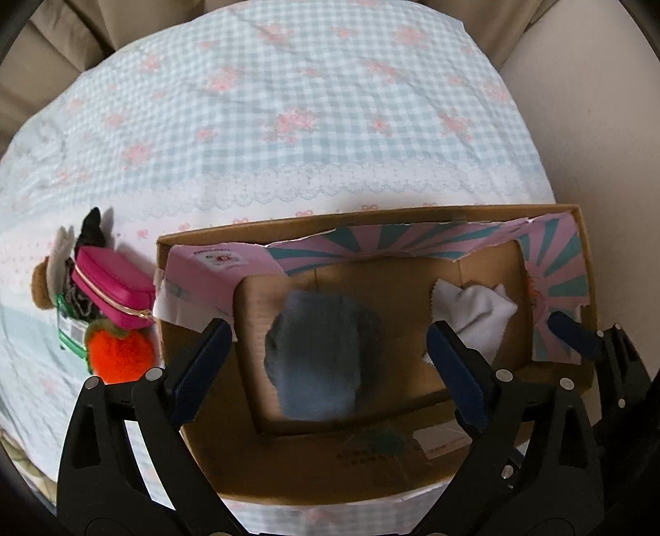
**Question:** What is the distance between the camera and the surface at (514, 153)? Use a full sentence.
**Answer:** The surface at (514, 153) has a depth from the camera of 24.9 cm.

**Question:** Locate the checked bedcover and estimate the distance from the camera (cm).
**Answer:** (289, 124), 24.1 cm

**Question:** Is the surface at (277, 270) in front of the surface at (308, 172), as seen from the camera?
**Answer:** yep

